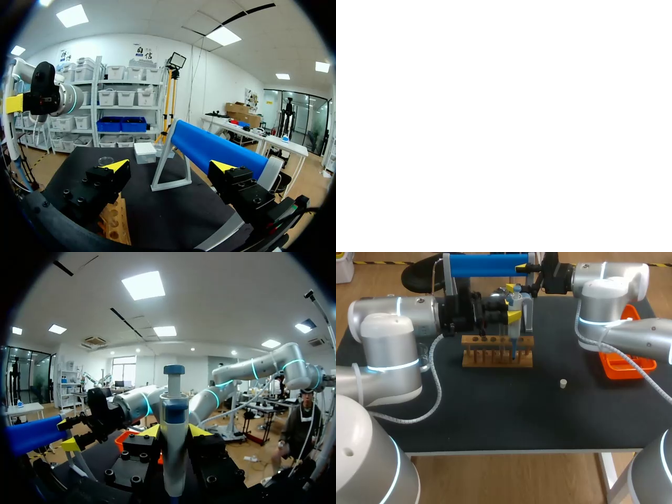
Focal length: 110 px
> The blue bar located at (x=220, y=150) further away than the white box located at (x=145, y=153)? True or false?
False
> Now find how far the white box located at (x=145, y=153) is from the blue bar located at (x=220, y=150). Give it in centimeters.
I get 43 cm.
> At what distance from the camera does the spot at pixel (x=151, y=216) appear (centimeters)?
Approximately 24 cm.
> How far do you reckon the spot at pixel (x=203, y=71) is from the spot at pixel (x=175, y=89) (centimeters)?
That's roughly 113 cm.
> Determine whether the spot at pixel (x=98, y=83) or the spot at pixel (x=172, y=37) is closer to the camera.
The spot at pixel (x=98, y=83).
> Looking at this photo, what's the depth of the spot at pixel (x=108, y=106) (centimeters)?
I'd estimate 154 cm.
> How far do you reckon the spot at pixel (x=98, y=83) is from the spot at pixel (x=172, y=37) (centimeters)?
Straight line: 195 cm.
